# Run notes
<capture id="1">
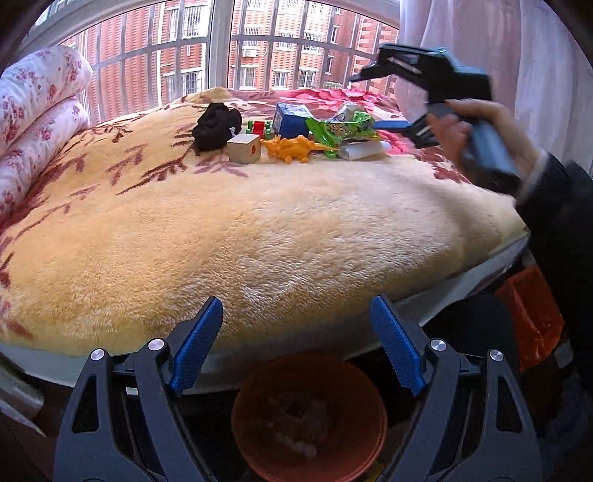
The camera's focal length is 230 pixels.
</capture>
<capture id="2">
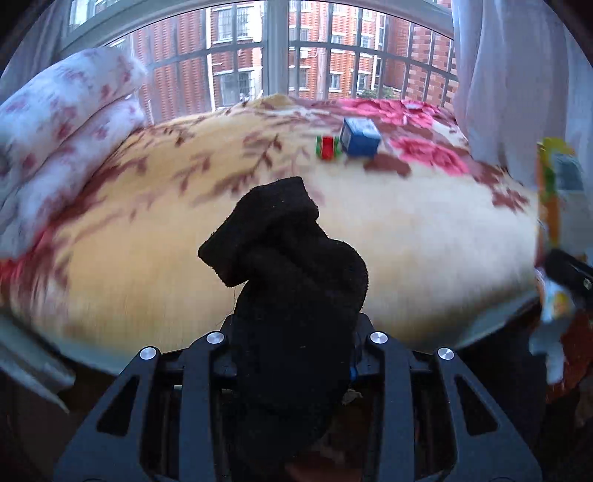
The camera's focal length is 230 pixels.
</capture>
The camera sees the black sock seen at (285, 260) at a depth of 8.8 centimeters.
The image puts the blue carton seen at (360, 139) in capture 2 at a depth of 35.0 centimeters.
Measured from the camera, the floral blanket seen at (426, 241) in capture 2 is 19.1 centimeters away.
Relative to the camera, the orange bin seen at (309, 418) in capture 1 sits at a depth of 41.6 centimeters.
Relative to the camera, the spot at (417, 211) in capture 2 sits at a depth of 24.1 centimeters.
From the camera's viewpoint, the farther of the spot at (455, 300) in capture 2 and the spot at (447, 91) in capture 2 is the spot at (447, 91) in capture 2.
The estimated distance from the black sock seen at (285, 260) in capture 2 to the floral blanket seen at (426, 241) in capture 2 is 16.2 centimeters.
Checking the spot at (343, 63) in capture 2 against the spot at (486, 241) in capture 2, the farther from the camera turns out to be the spot at (343, 63) in capture 2.
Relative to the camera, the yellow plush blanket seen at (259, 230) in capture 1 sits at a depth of 16.2 centimeters.
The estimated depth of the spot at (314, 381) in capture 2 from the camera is 6.0 centimeters.
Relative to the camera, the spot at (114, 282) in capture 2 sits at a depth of 14.4 centimeters.
